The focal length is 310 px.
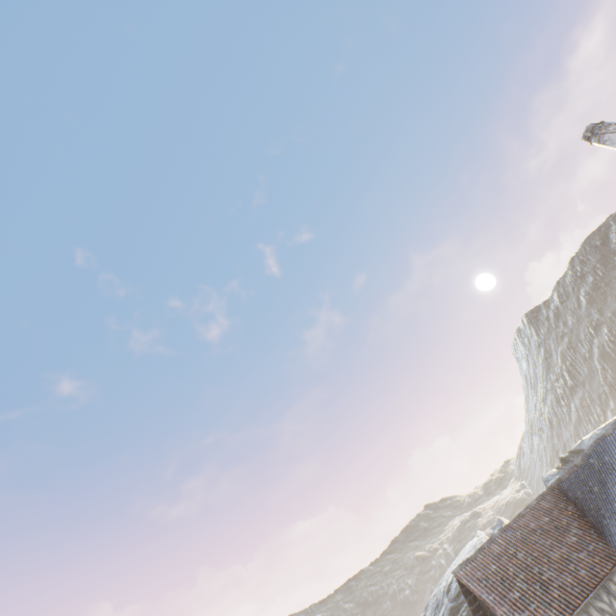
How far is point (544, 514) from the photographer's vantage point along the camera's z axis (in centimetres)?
1608

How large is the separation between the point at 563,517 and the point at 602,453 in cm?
418

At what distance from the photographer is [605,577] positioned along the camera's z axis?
12.5 m

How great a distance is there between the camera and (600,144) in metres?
11.1

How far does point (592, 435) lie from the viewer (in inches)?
1128

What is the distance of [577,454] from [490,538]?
2084cm

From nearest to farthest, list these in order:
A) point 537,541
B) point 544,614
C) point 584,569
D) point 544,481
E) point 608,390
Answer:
1. point 544,614
2. point 584,569
3. point 537,541
4. point 544,481
5. point 608,390

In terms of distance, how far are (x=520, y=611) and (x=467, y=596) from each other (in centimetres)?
339

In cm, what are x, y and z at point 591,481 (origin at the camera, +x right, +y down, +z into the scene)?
(1351, 828, 1468)

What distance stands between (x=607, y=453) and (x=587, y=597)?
563cm

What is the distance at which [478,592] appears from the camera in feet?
45.2

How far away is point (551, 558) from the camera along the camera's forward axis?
45.4 feet

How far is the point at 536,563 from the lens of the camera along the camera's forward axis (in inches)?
549

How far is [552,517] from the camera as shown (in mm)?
15789

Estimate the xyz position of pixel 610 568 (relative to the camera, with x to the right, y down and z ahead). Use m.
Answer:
(12.32, 10.59, 12.53)

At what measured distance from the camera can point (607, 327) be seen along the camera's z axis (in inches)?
3127

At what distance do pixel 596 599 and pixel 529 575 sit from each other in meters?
2.18

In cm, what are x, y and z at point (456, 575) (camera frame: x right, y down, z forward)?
(722, 1296, 1495)

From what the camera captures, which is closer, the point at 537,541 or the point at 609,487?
the point at 609,487

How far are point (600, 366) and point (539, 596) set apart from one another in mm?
92808

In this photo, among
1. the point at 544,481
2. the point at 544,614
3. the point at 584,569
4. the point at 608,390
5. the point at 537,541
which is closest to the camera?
the point at 544,614

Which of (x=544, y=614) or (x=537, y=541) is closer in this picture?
(x=544, y=614)
